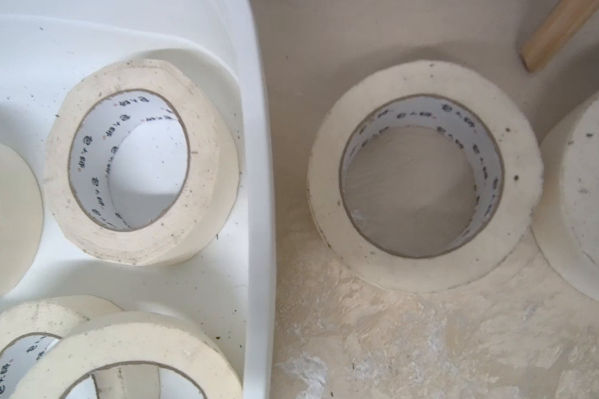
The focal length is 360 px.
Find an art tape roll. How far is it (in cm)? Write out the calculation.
Position in the image: (439, 96)
Edges: (342, 258), (505, 95)
Size in the image = √((505 − 342)² + (258 − 95)²) = 231 px
Actual size ≈ 11.3 cm
Distance from the camera = focal length × actual size / size in the image = 360 × 11.3 / 231 = 17.6 cm
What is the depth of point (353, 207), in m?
0.23
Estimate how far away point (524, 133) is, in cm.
18.1
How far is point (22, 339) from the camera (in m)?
0.23
